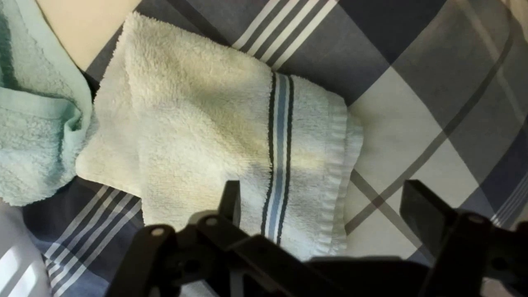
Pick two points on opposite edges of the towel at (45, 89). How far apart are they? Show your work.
Actual size ≈ 13.2 cm
Edge pixels: (45, 23), (45, 197)
Size in the image = 197 - 23 = 174 px
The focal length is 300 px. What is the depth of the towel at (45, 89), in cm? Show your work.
Distance from the camera = focal length × actual size / size in the image = 300 × 13.2 / 174 = 22.8 cm
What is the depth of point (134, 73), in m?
0.203
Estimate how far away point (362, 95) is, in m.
0.229
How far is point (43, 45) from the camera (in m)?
0.212
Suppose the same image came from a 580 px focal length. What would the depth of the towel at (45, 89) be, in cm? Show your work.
Distance from the camera = focal length × actual size / size in the image = 580 × 13.2 / 174 = 44.0 cm
